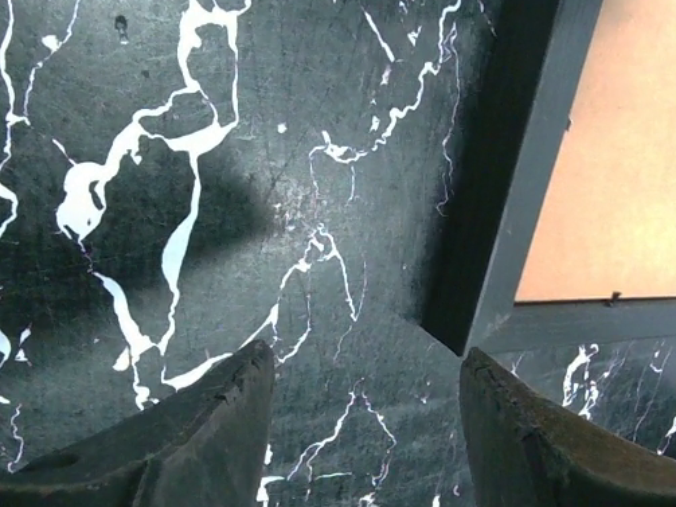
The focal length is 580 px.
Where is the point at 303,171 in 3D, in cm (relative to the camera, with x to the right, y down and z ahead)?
(-1.0, -2.5, 18.2)

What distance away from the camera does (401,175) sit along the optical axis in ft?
0.655

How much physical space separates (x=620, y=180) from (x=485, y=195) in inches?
3.13

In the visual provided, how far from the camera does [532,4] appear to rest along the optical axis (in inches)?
7.49

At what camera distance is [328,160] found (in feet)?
0.607

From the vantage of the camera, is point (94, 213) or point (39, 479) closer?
point (39, 479)

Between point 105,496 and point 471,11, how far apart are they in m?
0.181

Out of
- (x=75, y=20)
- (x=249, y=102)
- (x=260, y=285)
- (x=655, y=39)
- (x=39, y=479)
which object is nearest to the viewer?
(x=39, y=479)

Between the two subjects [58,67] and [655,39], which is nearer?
[58,67]

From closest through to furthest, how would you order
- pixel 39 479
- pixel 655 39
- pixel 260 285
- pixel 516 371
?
pixel 39 479 < pixel 260 285 < pixel 655 39 < pixel 516 371

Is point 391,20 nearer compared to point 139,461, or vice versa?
point 139,461

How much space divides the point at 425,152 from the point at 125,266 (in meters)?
0.104

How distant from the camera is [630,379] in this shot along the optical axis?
0.322 m

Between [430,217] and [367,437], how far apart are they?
94mm

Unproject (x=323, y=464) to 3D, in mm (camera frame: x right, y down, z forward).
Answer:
(-6, 84, 228)

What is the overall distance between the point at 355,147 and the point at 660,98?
0.145m

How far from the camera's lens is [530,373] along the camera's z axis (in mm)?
273

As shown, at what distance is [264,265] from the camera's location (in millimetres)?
187

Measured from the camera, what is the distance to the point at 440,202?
21.1 centimetres

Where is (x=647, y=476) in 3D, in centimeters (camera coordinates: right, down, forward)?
(3.6, 2.6, 6.4)

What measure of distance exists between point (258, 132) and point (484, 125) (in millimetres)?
84

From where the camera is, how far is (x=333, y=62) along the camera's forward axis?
0.175m

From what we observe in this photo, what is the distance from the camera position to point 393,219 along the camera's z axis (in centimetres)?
20.5
